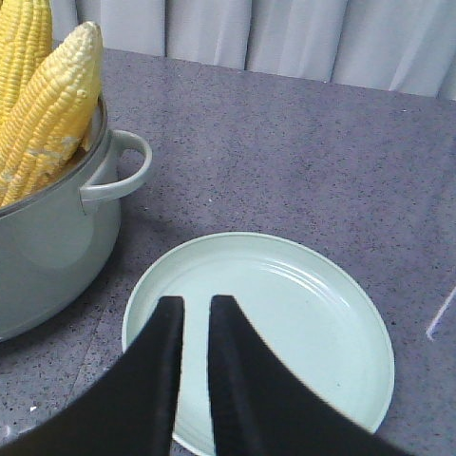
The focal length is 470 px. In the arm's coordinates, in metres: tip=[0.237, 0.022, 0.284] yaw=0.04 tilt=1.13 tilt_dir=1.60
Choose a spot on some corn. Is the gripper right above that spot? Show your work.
Corn: pixel (45, 125)
Where the gripper would land: (200, 329)
Gap right in the image ≈ -0.093 m
Gap up in the image ≈ 0.177 m
Image right, in the arm's axes = (cos(yaw), sin(yaw)) = (cos(0.04), sin(0.04)) = (0.999, 0.040)
Image up, in the arm's axes = (-sin(yaw), cos(yaw)) = (-0.040, 0.999)
Move = gap right × image right + gap up × image up = -0.093 × (0.999, 0.040) + 0.177 × (-0.040, 0.999) = (-0.100, 0.173) m
New position = tip + move = (0.237, 0.022) + (-0.100, 0.173) = (0.137, 0.195) m
Length of the move = √((-0.100)² + 0.173²) = 0.200 m
Lined up (within 0.02 m)? 0.200 ≥ 0.02, so no
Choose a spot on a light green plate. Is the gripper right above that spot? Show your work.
Light green plate: pixel (311, 313)
Where the gripper would land: (200, 329)
Gap right in the image ≈ 0.104 m
Gap up in the image ≈ 0.145 m
Image right, in the arm's axes = (cos(yaw), sin(yaw)) = (cos(0.04), sin(0.04)) = (0.999, 0.040)
Image up, in the arm's axes = (-sin(yaw), cos(yaw)) = (-0.040, 0.999)
Move = gap right × image right + gap up × image up = 0.104 × (0.999, 0.040) + 0.145 × (-0.040, 0.999) = (0.098, 0.149) m
New position = tip + move = (0.237, 0.022) + (0.098, 0.149) = (0.335, 0.171) m
Length of the move = √(0.098² + 0.149²) = 0.178 m
Lined up (within 0.02 m)? 0.178 ≥ 0.02, so no
